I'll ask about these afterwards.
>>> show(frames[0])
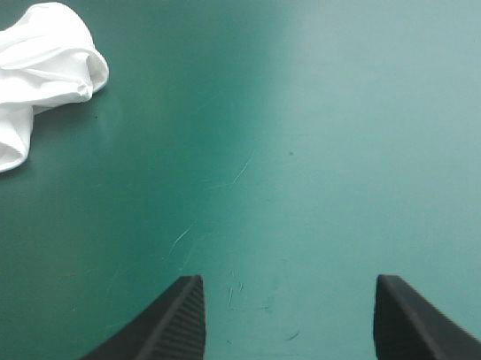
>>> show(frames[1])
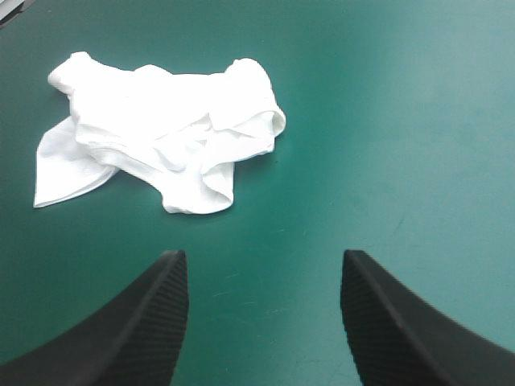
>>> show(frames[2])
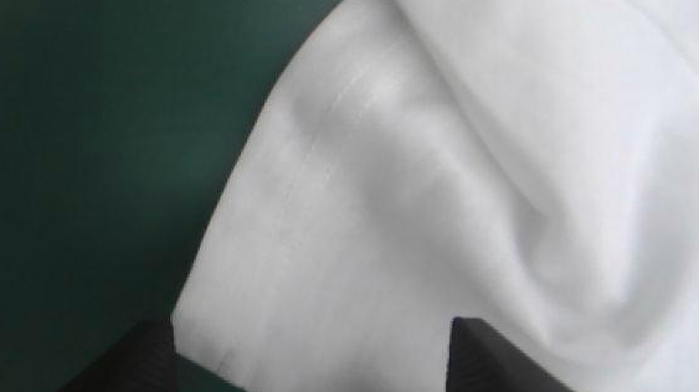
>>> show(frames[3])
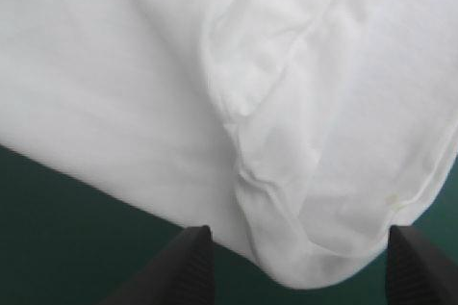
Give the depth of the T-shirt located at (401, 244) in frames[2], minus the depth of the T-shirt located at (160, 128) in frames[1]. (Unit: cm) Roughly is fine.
-36
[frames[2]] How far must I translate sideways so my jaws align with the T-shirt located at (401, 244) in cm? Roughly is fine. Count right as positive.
+2
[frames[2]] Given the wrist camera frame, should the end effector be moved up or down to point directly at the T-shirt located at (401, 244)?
up
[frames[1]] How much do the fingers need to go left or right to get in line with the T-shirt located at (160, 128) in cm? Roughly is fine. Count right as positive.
-12
